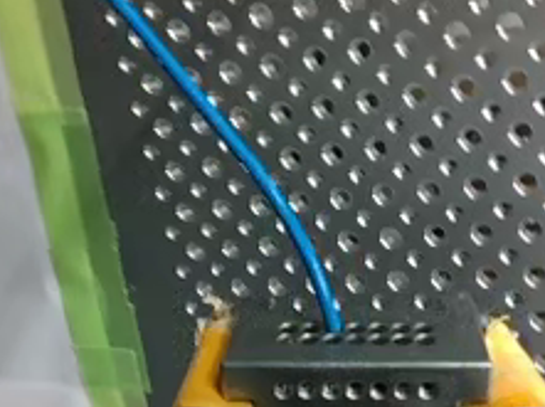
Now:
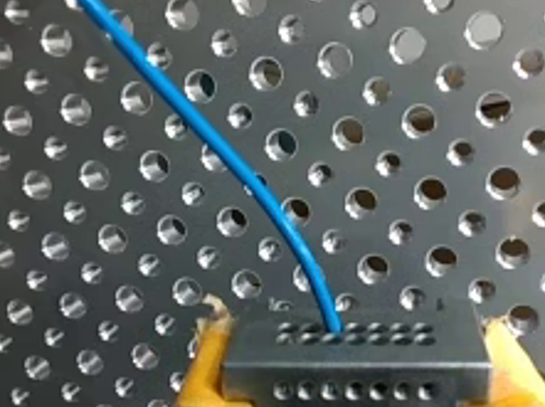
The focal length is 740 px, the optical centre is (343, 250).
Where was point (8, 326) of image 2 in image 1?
[186, 261]
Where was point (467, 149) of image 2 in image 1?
[503, 159]
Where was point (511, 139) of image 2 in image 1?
[532, 155]
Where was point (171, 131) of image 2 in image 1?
[304, 137]
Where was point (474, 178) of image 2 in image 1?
[506, 180]
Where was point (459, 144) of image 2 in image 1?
[498, 155]
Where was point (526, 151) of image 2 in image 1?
[542, 164]
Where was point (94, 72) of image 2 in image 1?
[255, 96]
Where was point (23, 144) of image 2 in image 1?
[205, 140]
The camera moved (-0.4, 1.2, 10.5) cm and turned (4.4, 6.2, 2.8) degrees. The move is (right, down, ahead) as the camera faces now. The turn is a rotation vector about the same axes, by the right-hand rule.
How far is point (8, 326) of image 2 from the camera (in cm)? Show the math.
Same point in image 1: (186, 261)
Lens distortion: small
Corrected for the turn = (186, 261) rotated by (-4.4, -6.2, -2.8) degrees = (101, 329)
Shift in x = 101 - 8 = 93 px
Pixels from centre = 101 - 343 = -242 px
Depth = (focal length * move right - pixels from centre * move ahead) / shift = (740 * (-0.4) - (-242) * 10.5) / 93 = (-296 - (-2541)) / 93 = 2245 / 93 = 24.1 cm
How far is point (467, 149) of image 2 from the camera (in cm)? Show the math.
Same point in image 1: (503, 159)
Lens distortion: small
Corrected for the turn = (503, 159) rotated by (-4.4, -6.2, -2.8) degrees = (417, 212)
Shift in y = 212 - 149 = 63 px
Pixels from centre = 212 - 250 = -38 px
Depth = (focal length * move down - pixels from centre * move ahead) / shift = (740 * 1.2 - (-38) * 10.5) / 63 = (888 - (-399)) / 63 = 1287 / 63 = 20.4 cm
